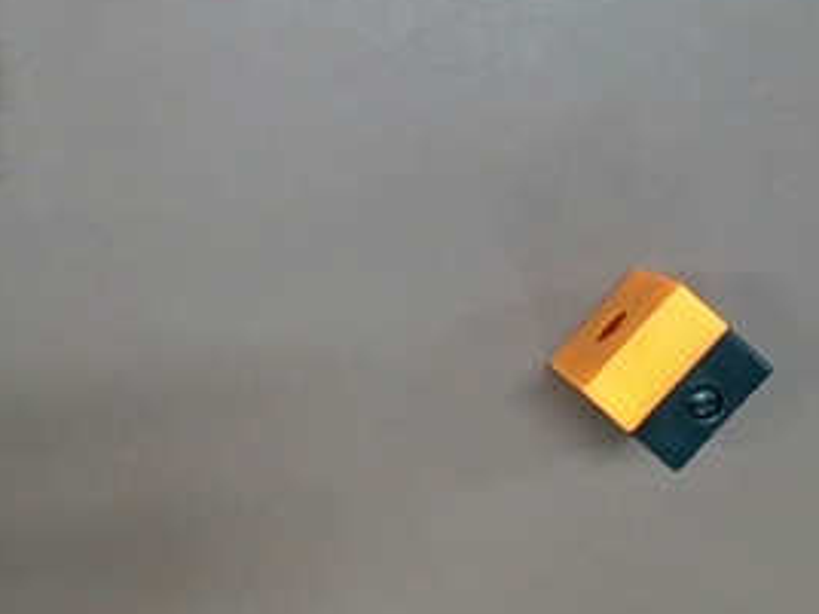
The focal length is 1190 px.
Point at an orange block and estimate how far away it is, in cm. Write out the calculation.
Location: (649, 331)
Edges: (591, 398), (690, 290)
Span in pixels = sqrt((690 - 591)**2 + (398 - 290)**2) = 147 px
Actual span ~ 7.2 cm
Depth = focal length * actual span / span in pixels = 1190 * 7.2 / 147 = 58.3 cm
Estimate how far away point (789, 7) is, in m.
0.638
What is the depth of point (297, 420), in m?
0.661
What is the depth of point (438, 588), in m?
0.670
